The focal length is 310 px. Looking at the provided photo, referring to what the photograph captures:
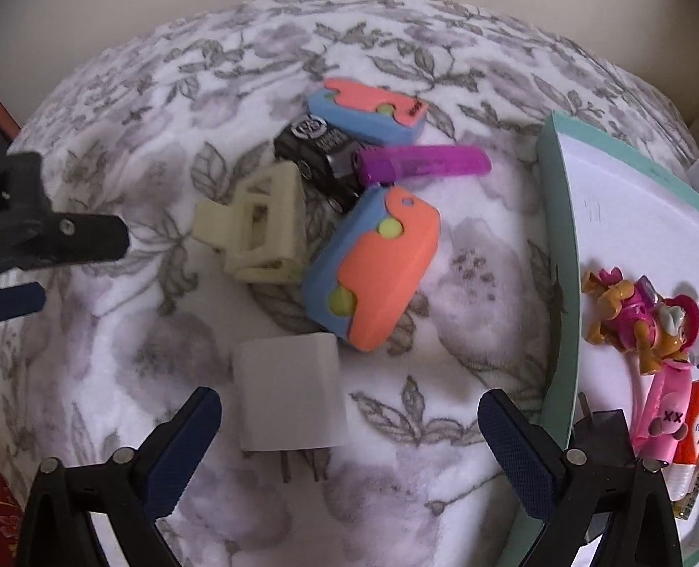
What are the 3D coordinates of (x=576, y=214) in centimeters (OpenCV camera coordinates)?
(13.6, -4.3, 14.8)

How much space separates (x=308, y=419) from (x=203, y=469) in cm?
7.0

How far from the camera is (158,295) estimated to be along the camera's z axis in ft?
0.49

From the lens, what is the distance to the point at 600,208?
14.9 centimetres

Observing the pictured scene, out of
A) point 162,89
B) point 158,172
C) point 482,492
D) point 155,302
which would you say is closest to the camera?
point 482,492

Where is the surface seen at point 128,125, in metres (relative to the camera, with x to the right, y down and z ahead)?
(-0.214, -0.158, 0.217)

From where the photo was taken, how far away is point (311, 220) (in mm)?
159

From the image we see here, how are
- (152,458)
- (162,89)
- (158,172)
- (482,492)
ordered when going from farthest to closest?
(162,89)
(158,172)
(482,492)
(152,458)

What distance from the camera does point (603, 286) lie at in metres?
0.12

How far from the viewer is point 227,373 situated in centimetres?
13.4

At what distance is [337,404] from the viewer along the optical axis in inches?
4.24

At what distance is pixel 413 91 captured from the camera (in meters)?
0.19

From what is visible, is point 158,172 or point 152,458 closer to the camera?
point 152,458

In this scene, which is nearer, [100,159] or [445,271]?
[445,271]

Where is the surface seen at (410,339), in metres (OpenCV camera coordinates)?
(0.027, 0.025, 0.134)

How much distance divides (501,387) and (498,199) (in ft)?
0.33

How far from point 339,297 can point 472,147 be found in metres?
0.12

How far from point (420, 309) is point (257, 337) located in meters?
0.08

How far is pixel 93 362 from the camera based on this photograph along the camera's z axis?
0.14 meters

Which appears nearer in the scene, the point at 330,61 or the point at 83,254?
the point at 83,254

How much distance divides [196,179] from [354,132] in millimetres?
104

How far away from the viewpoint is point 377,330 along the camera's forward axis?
0.394 feet

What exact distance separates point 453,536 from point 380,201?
0.517ft
